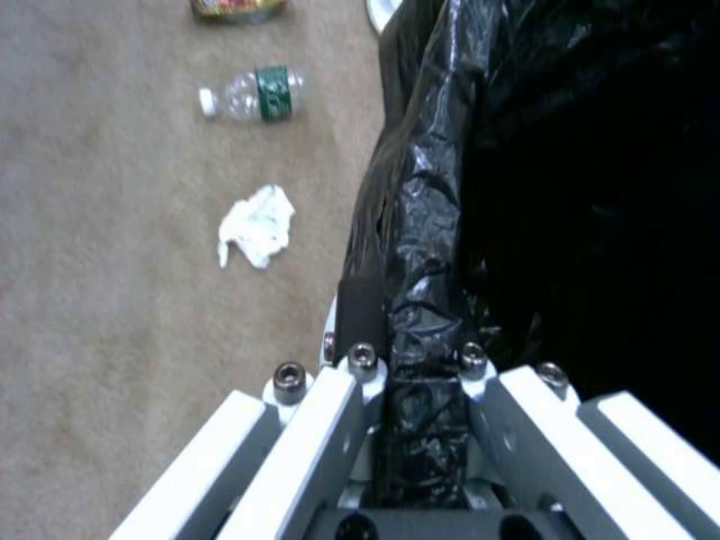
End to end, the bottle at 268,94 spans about 17 cm.
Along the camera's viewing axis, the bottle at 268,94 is 59 cm out.
